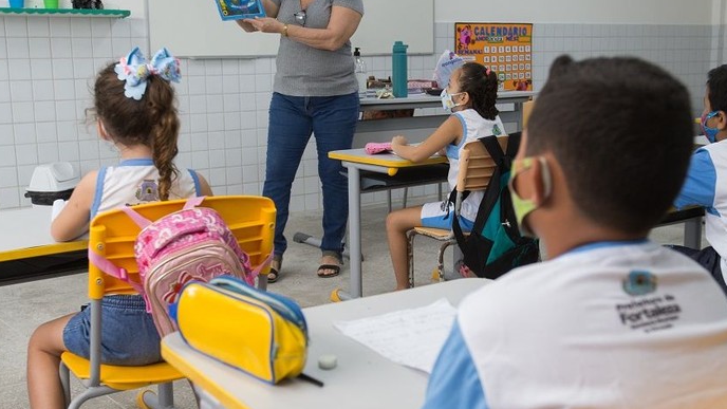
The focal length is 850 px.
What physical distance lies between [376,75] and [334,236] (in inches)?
75.8

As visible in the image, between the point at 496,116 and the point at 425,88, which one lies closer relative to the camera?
the point at 496,116

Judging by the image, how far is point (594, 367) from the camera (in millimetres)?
891

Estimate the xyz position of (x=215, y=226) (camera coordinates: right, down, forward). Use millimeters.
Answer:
(-308, 46, 1788)

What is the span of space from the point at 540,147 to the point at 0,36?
4.30m

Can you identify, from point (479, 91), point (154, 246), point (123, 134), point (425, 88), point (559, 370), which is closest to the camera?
point (559, 370)

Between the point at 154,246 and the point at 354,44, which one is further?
the point at 354,44

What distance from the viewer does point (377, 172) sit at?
11.9 feet

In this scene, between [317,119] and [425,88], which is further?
[425,88]

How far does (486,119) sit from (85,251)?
1785 millimetres

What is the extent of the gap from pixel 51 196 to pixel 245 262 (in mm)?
1043

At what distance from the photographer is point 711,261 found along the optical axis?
8.25 feet

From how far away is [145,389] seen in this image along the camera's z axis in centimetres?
285

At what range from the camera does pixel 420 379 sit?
1224 millimetres

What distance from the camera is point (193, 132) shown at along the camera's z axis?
17.5 ft

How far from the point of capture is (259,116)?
18.2 feet

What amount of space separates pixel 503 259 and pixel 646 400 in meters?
2.20

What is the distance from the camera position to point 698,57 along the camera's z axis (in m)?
8.02

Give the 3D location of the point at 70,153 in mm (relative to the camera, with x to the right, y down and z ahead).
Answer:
(-1664, -290, 4923)

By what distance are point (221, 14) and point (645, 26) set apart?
16.1 feet

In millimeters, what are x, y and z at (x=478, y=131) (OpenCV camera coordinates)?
(456, -290, 3362)

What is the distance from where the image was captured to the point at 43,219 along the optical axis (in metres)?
2.36

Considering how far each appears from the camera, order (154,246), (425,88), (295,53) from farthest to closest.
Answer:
(425,88) → (295,53) → (154,246)
